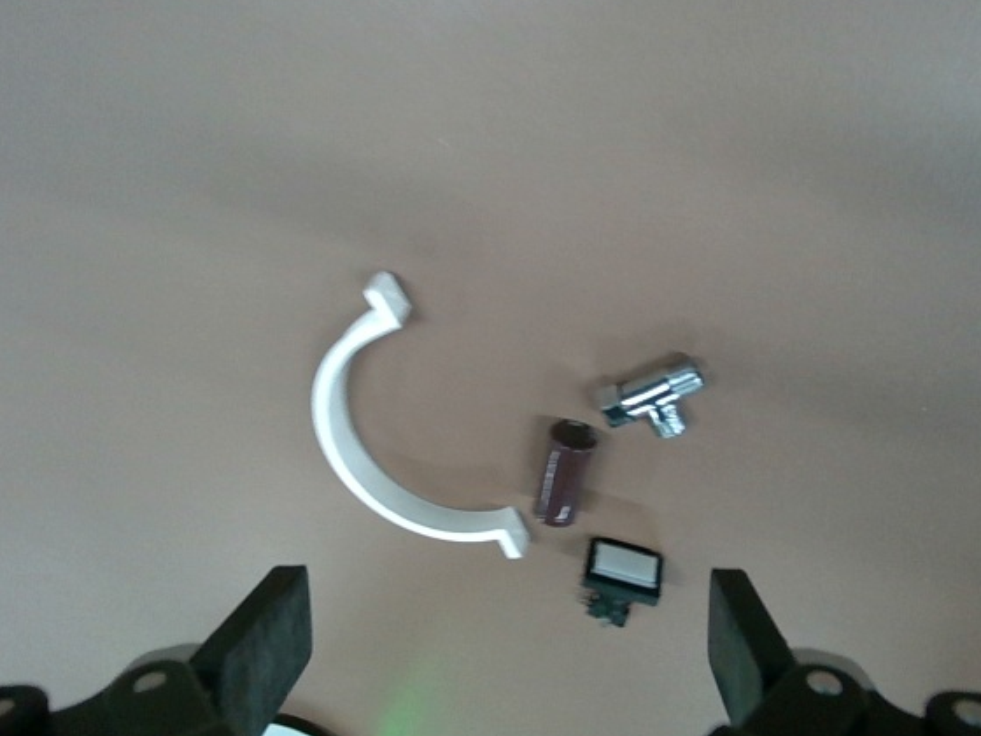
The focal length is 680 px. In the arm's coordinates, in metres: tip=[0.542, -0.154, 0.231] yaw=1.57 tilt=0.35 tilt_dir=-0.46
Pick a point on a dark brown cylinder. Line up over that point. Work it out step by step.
Dark brown cylinder: pixel (571, 437)
Spot straight below the gripper: (600, 295)
Error right in the image: about -0.014 m
Error up in the image: about -0.084 m
Image right, in the arm's axes = (cos(yaw), sin(yaw)) = (cos(1.57), sin(1.57)) = (0.001, 1.000)
Image up, in the arm's axes = (-sin(yaw), cos(yaw)) = (-1.000, 0.001)
Move = error right * image right + error up * image up = -0.014 * (0.001, 1.000) + (-0.084) * (-1.000, 0.001) = (0.084, -0.014) m
Goal = tip + move = (0.542, -0.154) + (0.084, -0.014) = (0.626, -0.168) m
Length of the move = sqrt(0.084^2 + (-0.014)^2) = 0.085 m
Already lined up (within 0.02 m)? 0.085 >= 0.02, so no
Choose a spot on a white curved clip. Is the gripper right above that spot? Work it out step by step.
White curved clip: pixel (412, 512)
Spot straight below the gripper: (600, 295)
Error right in the image: about -0.122 m
Error up in the image: about -0.153 m
Image right, in the arm's axes = (cos(yaw), sin(yaw)) = (cos(1.57), sin(1.57)) = (0.001, 1.000)
Image up, in the arm's axes = (-sin(yaw), cos(yaw)) = (-1.000, 0.001)
Move = error right * image right + error up * image up = -0.122 * (0.001, 1.000) + (-0.153) * (-1.000, 0.001) = (0.153, -0.122) m
Goal = tip + move = (0.542, -0.154) + (0.153, -0.122) = (0.695, -0.276) m
Length of the move = sqrt(0.153^2 + (-0.122)^2) = 0.196 m
Lined up (within 0.02 m)? 0.196 >= 0.02, so no
